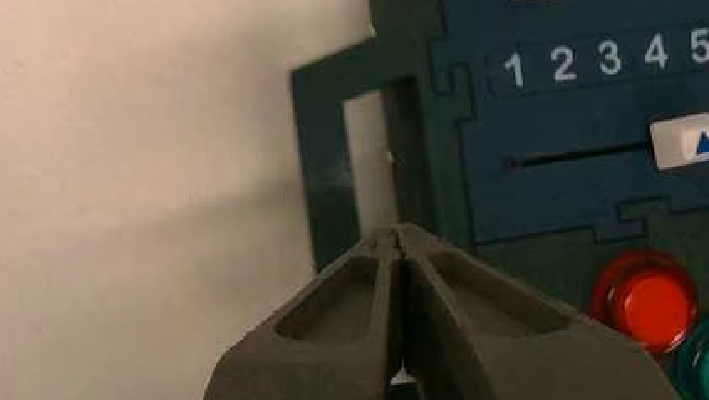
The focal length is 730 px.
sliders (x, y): column 689, row 143
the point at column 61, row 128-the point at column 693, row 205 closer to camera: The point at column 693, row 205.
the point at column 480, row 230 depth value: 21.8 centimetres.
